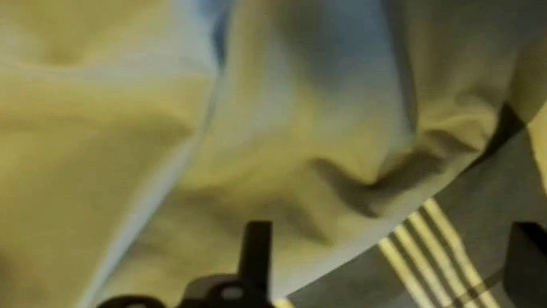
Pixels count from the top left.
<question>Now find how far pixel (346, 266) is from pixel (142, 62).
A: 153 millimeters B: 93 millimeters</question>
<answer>A: 153 millimeters</answer>
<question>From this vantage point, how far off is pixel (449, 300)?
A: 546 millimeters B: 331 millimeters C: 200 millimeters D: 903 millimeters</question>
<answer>B: 331 millimeters</answer>
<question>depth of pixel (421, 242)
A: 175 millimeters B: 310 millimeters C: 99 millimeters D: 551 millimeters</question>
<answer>B: 310 millimeters</answer>
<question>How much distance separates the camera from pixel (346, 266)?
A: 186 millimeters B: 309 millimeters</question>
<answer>B: 309 millimeters</answer>
